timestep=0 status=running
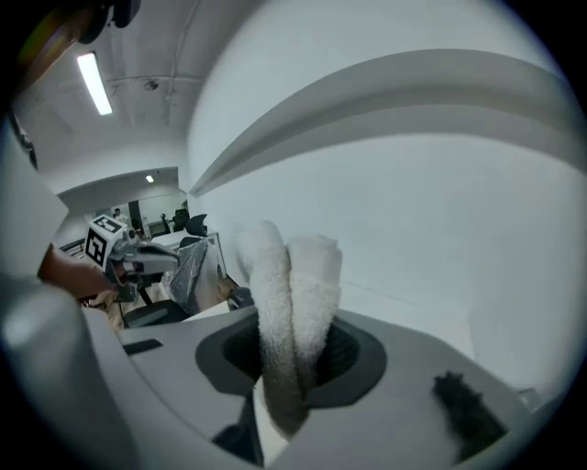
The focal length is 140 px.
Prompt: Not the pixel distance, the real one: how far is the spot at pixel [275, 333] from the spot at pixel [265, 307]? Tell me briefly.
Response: The distance is about 0.6 inches.

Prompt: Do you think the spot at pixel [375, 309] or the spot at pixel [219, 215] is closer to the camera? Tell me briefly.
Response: The spot at pixel [375, 309] is closest.

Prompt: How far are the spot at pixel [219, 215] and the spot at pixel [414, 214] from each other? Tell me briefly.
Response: Estimated: 69.5 inches.

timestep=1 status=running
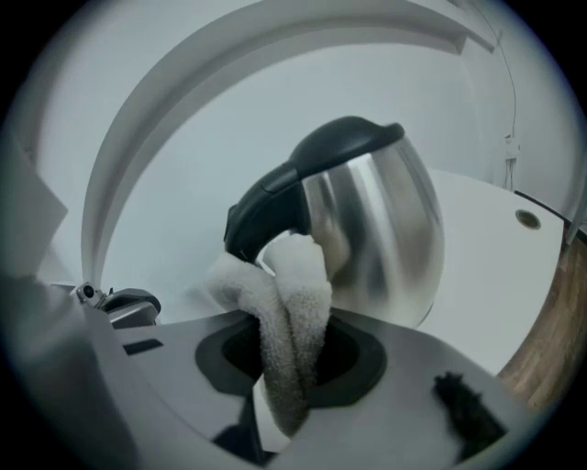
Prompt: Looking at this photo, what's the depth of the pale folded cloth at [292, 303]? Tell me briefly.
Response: I'd estimate 2.7 inches.

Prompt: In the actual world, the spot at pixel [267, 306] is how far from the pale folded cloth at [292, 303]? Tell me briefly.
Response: Roughly 0.6 inches.

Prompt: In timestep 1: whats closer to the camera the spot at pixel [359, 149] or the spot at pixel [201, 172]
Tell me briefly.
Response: The closer one is the spot at pixel [359, 149].

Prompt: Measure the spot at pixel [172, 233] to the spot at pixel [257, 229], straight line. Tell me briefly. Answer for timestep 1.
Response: ~27.1 inches

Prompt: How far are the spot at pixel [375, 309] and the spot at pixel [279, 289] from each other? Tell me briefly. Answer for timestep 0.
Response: Just about 18.7 inches.

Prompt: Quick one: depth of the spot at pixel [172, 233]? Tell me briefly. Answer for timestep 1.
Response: Somewhere near 20.7 inches.

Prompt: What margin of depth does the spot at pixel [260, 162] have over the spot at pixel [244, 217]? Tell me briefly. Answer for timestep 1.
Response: 13.5 inches.

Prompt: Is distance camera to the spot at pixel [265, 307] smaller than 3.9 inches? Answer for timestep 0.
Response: yes

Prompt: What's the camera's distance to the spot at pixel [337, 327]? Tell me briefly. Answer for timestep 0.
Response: Somewhere near 2.5 inches.

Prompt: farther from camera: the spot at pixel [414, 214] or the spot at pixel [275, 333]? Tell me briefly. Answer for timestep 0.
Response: The spot at pixel [414, 214].

